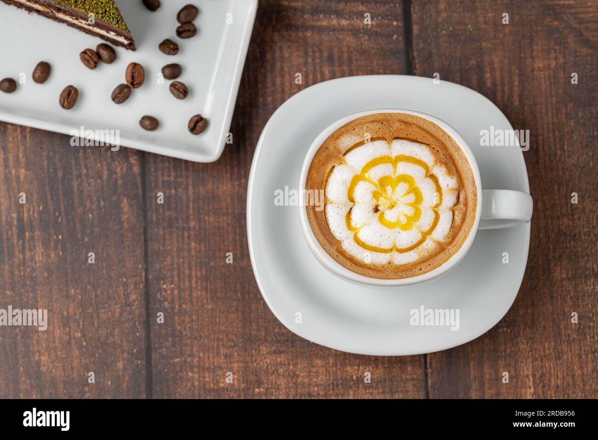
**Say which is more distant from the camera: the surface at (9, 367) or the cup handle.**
The surface at (9, 367) is deeper.

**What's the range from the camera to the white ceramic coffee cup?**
About 0.414m from the camera.

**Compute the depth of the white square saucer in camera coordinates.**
I'd estimate 0.457m.

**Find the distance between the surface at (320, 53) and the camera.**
Maybe 0.506m.

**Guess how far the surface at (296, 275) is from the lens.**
0.456m.

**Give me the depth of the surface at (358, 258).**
0.427m.

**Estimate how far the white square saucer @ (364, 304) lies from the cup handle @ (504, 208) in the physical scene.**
Somewhere around 0.098m.

